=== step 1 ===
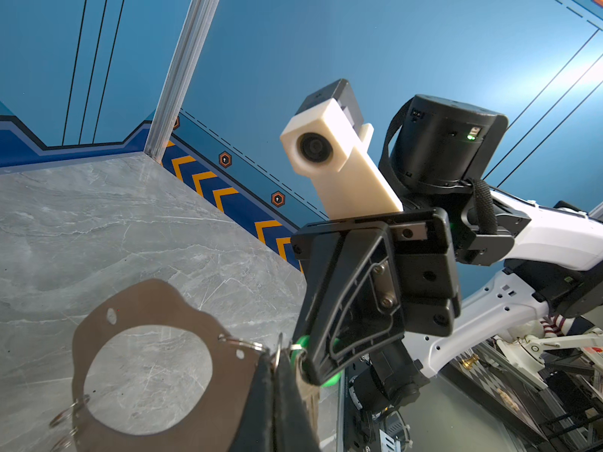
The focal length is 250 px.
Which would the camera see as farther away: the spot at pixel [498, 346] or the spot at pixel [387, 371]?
The spot at pixel [498, 346].
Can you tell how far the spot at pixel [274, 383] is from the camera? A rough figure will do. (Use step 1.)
Approximately 8 centimetres.
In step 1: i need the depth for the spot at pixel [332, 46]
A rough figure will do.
Approximately 62 centimetres.
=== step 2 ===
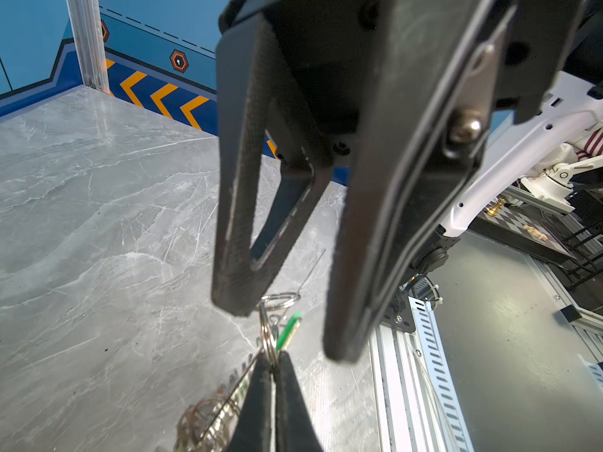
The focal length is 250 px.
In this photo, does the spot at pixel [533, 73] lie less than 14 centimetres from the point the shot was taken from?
Yes.
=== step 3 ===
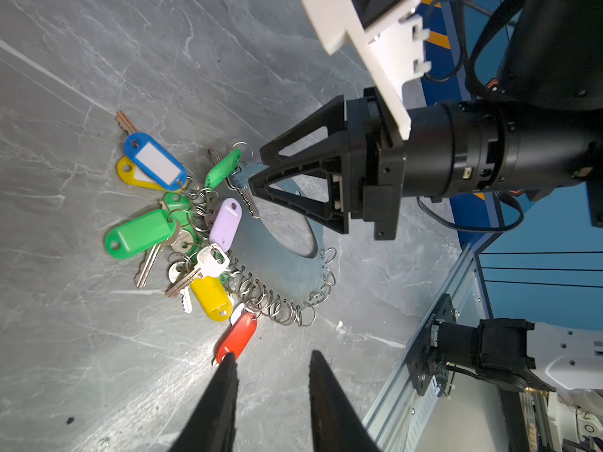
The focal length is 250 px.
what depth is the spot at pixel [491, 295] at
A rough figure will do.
Approximately 72 centimetres.
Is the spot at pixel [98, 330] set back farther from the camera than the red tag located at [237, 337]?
No.
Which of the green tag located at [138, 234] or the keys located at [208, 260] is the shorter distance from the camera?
The green tag.
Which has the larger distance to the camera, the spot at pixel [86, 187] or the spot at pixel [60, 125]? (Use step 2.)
The spot at pixel [60, 125].
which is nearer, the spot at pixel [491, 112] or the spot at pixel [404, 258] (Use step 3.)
The spot at pixel [491, 112].
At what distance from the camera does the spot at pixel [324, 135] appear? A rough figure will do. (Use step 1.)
Approximately 14 centimetres.
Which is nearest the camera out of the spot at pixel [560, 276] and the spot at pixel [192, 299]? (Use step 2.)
The spot at pixel [192, 299].
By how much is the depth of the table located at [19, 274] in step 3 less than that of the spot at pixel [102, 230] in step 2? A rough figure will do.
21 centimetres.
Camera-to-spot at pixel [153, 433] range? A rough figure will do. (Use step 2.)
Approximately 24 centimetres.
